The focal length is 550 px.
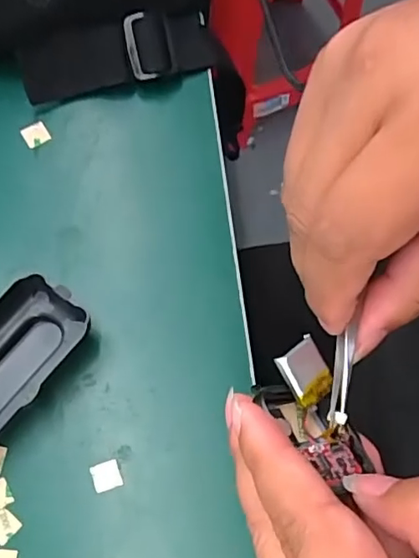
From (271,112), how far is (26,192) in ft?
3.075

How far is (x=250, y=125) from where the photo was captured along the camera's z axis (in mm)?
1276

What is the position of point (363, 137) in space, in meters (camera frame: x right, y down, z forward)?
(0.042, -0.036, 0.162)

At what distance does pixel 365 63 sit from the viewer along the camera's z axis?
16.1 cm

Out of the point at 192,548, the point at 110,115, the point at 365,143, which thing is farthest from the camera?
the point at 110,115

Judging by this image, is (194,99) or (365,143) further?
(194,99)

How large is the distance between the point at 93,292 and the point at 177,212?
0.258 ft

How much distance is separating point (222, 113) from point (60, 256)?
0.613 ft

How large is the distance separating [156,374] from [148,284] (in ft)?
0.190

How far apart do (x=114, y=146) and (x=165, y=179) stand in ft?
0.129

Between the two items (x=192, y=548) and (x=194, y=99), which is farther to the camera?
(x=194, y=99)

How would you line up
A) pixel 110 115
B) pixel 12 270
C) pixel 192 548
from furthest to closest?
pixel 110 115
pixel 12 270
pixel 192 548

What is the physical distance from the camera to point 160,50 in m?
0.386

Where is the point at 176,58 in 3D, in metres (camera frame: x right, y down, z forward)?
(-0.023, -0.137, 0.390)

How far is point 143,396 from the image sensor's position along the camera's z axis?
31.0cm

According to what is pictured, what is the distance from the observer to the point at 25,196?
357 mm

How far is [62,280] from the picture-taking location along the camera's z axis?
339 millimetres

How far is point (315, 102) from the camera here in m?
0.184

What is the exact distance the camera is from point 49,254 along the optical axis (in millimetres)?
345

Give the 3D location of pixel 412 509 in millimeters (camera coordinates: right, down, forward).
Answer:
(56, 64, 145)

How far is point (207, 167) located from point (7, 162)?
12.9cm

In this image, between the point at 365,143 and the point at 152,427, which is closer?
the point at 365,143

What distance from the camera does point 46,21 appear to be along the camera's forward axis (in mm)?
372
